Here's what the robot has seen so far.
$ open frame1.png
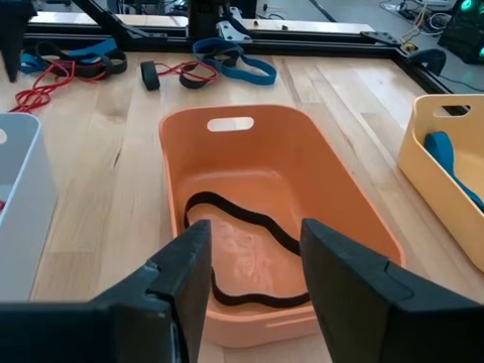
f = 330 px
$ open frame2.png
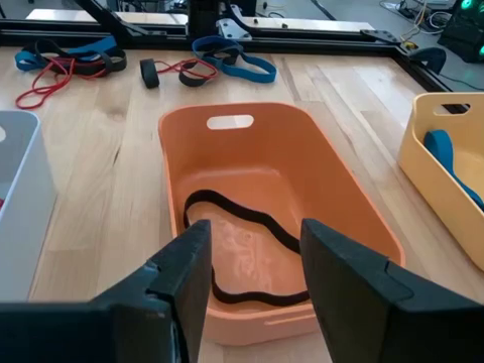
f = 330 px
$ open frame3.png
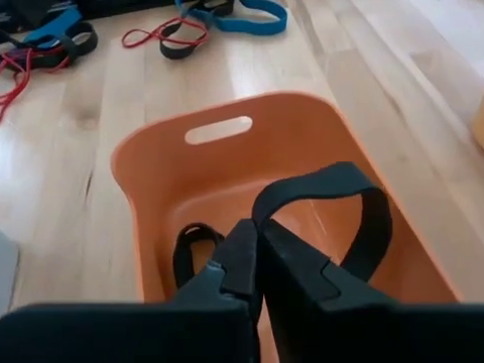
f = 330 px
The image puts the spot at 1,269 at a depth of 22 centimeters.
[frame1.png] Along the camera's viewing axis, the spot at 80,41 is 53 centimeters out.
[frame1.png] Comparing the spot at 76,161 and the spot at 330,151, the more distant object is the spot at 76,161.
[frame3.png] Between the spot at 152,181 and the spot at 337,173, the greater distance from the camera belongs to the spot at 152,181.
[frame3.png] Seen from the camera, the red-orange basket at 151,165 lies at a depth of 22 centimeters.
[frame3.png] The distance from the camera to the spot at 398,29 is 38 centimeters.
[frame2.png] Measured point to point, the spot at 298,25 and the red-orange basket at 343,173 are 54 centimeters apart.
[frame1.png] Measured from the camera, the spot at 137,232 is 29 centimeters away.
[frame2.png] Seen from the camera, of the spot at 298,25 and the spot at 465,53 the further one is the spot at 465,53.
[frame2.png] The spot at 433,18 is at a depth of 353 centimeters.
